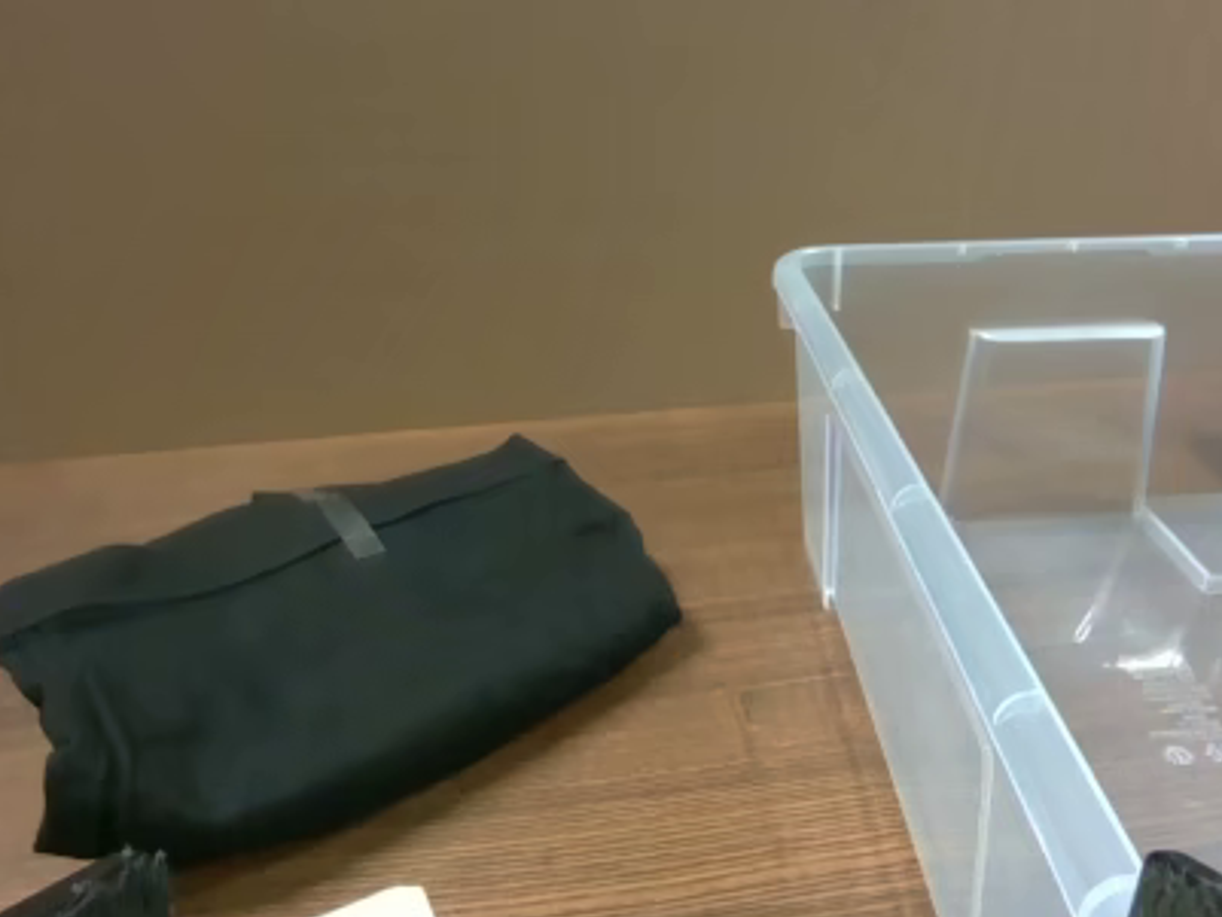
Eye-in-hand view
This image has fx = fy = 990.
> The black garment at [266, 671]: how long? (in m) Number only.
0.222
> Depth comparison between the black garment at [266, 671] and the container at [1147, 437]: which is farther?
container
